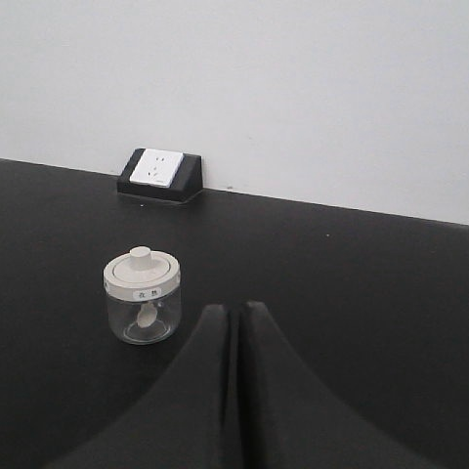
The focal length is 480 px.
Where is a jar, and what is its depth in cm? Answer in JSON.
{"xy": [143, 277], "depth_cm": 49.7}
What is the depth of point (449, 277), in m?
0.654
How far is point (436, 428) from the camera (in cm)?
42.4
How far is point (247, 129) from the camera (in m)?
0.890
